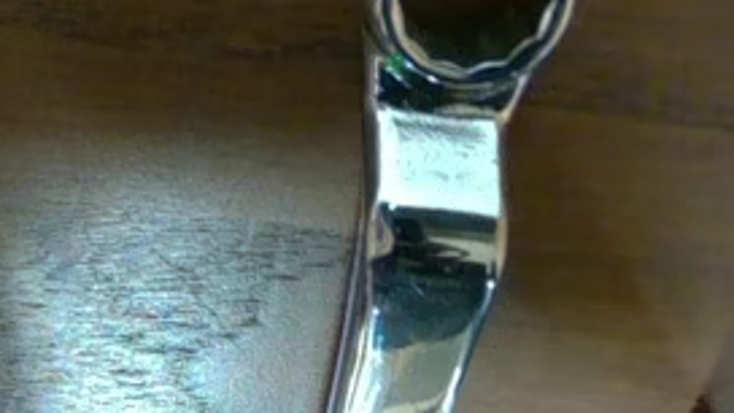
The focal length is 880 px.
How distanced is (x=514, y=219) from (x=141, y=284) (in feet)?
0.119

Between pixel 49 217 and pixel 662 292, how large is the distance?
0.197 ft

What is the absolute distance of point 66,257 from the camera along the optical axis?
0.082 metres

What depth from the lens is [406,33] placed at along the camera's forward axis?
69mm

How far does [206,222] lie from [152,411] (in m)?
0.023

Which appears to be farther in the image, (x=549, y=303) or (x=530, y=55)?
(x=549, y=303)

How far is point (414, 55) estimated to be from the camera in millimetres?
69

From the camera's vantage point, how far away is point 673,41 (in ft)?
0.260

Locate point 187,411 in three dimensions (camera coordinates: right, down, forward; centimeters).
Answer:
(-1.9, 2.2, 9.2)

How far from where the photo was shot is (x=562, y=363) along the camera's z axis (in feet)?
0.307

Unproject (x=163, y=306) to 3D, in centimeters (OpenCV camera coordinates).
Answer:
(-2.0, 1.0, 8.6)

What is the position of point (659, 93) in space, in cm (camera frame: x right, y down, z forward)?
(2.6, -1.0, 8.1)

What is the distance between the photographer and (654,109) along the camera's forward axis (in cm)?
8.2

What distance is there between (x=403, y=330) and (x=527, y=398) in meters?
0.028

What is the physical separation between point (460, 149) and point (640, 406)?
41 mm

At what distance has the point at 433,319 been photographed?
0.073 metres

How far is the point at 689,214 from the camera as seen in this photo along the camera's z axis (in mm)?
87

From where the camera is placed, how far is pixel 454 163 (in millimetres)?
73
